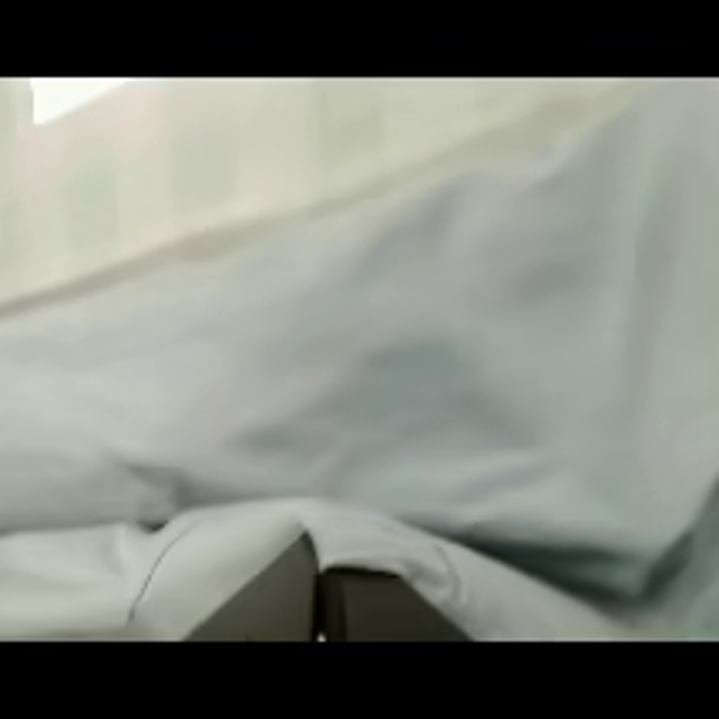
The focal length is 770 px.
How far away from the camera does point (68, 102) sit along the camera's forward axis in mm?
434

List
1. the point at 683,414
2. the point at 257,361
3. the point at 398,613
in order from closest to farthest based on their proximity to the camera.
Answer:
the point at 398,613, the point at 683,414, the point at 257,361

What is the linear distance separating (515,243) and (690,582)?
0.444 ft

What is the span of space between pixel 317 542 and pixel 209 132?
0.256 meters

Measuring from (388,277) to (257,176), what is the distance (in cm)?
8.5

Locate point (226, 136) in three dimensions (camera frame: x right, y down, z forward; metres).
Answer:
(-0.063, -0.106, 0.371)

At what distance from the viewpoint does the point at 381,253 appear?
0.328m

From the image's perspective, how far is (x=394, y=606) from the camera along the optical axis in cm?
14.3

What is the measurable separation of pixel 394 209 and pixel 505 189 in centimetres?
4.7

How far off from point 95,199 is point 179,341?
10.2 centimetres

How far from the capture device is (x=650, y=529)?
26.6cm

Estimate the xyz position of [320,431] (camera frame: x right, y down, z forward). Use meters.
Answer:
(-0.017, 0.032, 0.335)

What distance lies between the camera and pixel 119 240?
1.340ft

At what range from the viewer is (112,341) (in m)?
0.409

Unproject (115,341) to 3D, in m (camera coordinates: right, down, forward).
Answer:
(-0.130, -0.010, 0.407)

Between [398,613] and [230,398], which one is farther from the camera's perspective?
[230,398]

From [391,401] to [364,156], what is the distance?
10.4cm

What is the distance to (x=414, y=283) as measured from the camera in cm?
32.0

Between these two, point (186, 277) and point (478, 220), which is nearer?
point (478, 220)

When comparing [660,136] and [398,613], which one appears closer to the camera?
[398,613]

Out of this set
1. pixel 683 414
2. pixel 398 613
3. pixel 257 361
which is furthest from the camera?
pixel 257 361

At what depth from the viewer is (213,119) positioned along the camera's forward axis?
375mm

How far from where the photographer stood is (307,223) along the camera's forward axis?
345mm
